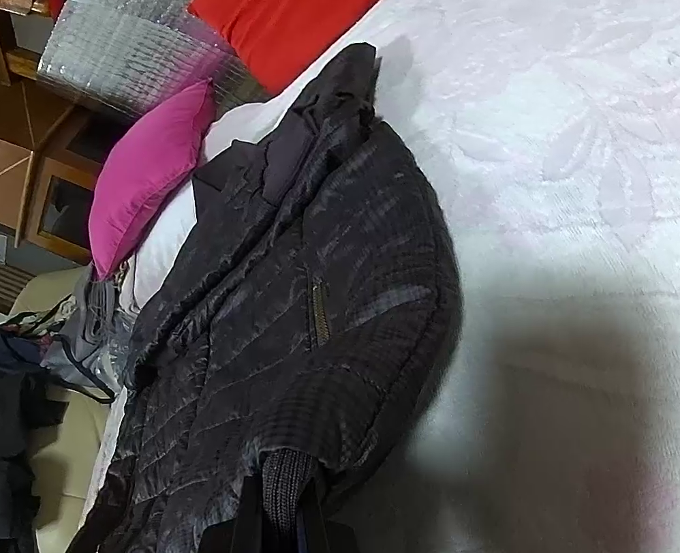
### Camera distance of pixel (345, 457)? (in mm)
121 mm

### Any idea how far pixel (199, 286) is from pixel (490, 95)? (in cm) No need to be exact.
31 cm

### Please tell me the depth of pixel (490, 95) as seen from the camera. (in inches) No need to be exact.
10 in

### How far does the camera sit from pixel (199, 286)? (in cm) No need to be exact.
39 cm

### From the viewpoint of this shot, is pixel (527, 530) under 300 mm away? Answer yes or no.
yes

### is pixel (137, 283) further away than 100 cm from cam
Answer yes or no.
no

